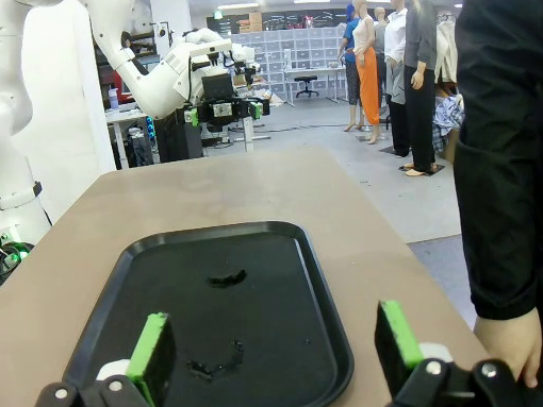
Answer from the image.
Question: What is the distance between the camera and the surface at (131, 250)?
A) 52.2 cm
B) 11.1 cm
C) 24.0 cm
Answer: A) 52.2 cm

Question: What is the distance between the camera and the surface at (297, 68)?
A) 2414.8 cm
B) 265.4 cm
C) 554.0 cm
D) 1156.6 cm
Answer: C) 554.0 cm

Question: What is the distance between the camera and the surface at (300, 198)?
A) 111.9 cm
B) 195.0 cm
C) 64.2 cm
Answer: C) 64.2 cm

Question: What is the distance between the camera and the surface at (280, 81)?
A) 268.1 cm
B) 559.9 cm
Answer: B) 559.9 cm

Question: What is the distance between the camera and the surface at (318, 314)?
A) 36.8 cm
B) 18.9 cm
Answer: A) 36.8 cm

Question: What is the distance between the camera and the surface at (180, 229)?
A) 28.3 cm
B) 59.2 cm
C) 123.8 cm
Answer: B) 59.2 cm

